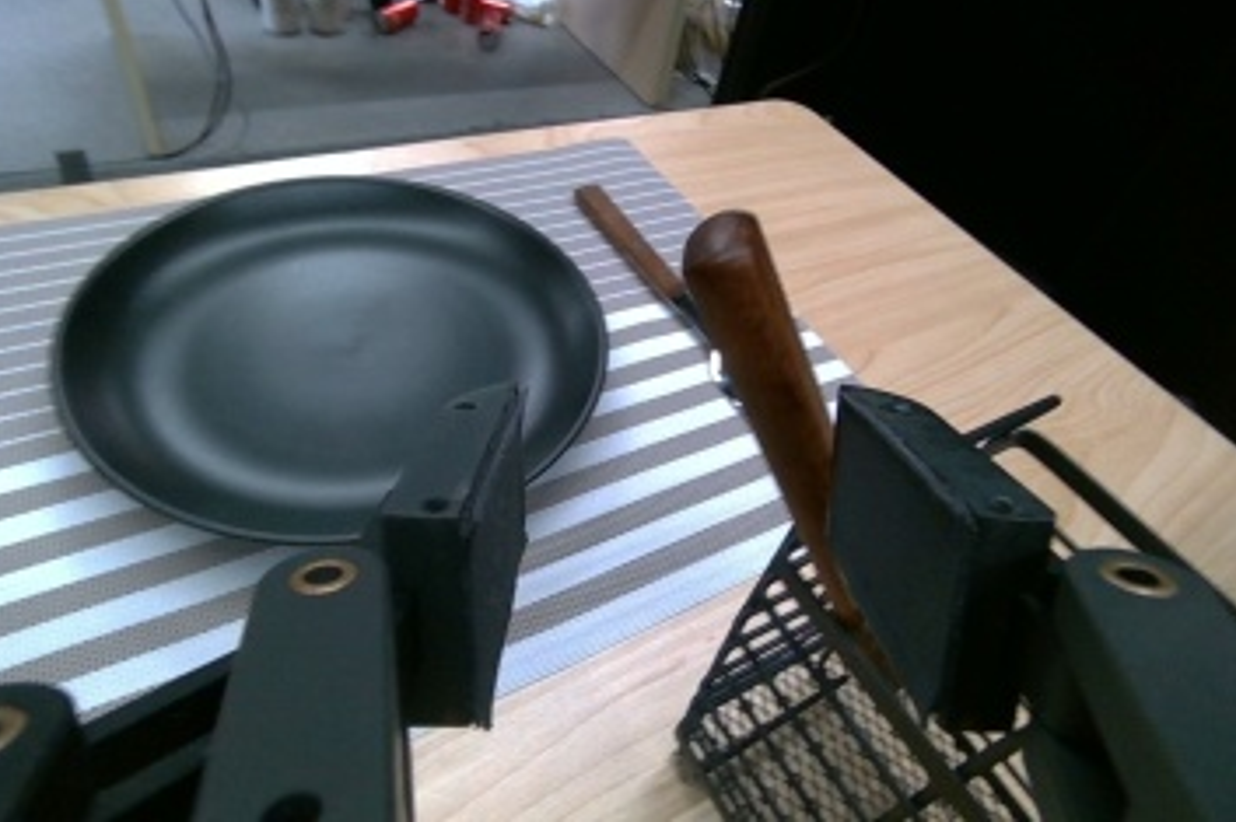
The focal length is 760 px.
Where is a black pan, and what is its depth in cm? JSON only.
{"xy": [274, 330], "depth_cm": 32.3}
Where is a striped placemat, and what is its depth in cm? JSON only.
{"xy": [43, 585], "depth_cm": 24.3}
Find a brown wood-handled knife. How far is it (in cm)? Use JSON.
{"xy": [733, 281], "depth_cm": 9.9}
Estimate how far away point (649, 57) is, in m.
1.970
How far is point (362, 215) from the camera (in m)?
0.371
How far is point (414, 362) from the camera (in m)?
0.325
